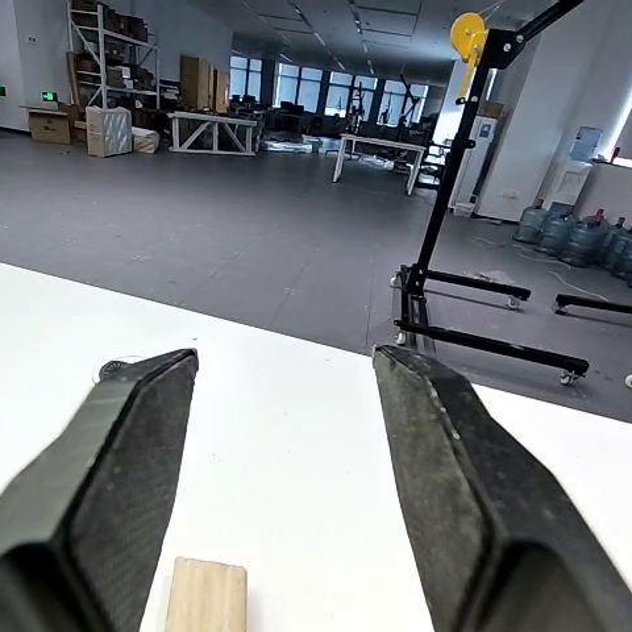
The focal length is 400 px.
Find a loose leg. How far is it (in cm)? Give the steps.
Pixel: (206, 597)
Edges: (170, 594), (245, 596)
Size in pixels = sqrt((245 - 170)**2 + (596 - 594)**2) = 75 px
True size ~ 3.4 cm
Depth = focal length * true size / size in pixels = 400 * 3.4 / 75 = 18.1 cm
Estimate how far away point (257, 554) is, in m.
0.218
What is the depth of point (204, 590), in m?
0.184
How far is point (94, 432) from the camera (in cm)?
6.2
